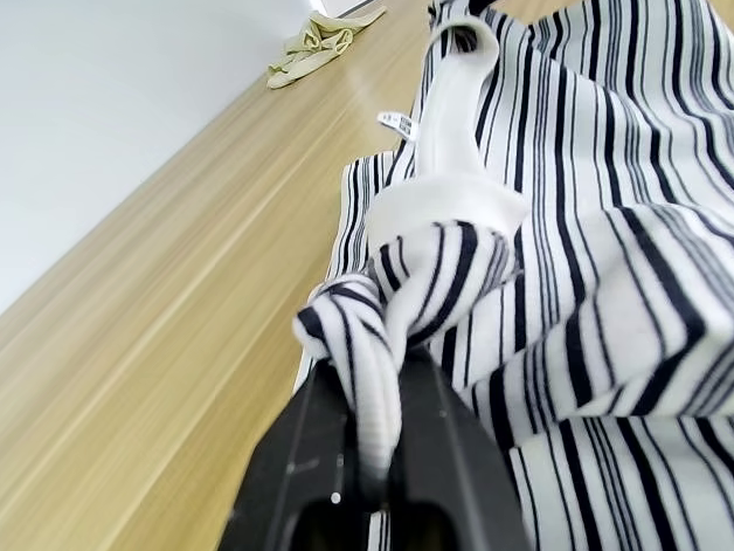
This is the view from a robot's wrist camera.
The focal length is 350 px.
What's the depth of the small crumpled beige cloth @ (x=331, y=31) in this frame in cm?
Approx. 69.7 cm.
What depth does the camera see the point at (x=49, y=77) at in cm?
Approx. 54.8 cm.
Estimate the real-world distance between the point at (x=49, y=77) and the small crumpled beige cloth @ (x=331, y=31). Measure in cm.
Approx. 46.2 cm.
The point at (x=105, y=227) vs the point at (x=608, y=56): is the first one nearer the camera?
No.
